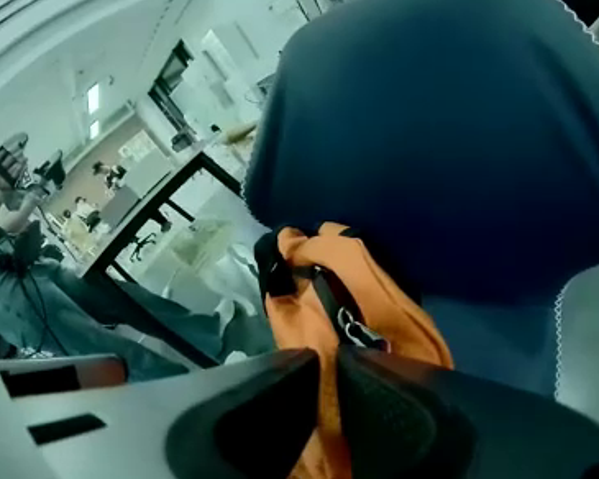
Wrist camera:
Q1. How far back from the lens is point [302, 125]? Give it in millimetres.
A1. Estimated at 282 millimetres.

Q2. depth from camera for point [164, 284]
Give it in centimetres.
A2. The camera is 207.6 centimetres from point [164, 284].

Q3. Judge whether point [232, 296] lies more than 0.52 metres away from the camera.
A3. Yes

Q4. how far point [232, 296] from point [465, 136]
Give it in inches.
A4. The distance is about 42.7 inches.

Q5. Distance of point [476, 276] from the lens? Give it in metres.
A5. Maybe 0.273 metres.

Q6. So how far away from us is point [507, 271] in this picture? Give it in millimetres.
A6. I'd estimate 240 millimetres.

